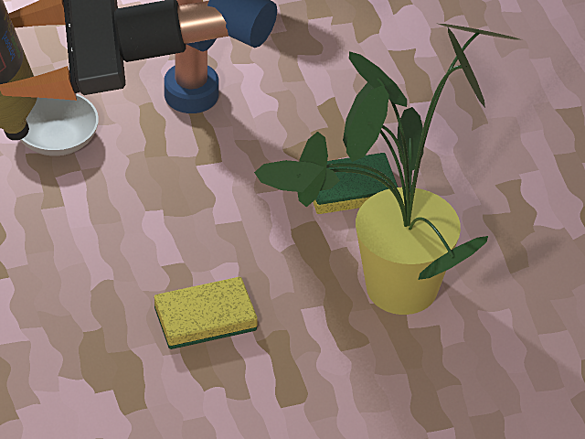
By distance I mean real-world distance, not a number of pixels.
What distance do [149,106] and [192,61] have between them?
0.104m

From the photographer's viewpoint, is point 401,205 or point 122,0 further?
point 122,0

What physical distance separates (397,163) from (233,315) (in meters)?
0.283

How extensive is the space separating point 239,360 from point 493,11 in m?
0.747

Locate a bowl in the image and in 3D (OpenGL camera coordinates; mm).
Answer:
(60, 125), at (-314, 127, -3000)

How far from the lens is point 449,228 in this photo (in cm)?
273.6

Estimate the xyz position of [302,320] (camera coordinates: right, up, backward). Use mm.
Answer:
(12, -127, -2781)

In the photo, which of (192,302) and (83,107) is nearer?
(192,302)

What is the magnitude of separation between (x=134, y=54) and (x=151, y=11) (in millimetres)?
53

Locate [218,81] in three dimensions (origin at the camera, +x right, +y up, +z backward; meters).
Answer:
(-0.102, 0.188, -3.027)

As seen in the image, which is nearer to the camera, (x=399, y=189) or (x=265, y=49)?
(x=399, y=189)

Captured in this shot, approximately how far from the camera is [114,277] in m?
2.821

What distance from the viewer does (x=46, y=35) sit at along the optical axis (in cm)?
312.9

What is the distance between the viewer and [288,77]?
10.116 feet

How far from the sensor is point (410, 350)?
275.2 cm

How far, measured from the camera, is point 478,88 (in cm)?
252.4

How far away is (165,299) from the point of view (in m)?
2.767

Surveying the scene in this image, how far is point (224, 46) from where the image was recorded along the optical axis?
3123 millimetres
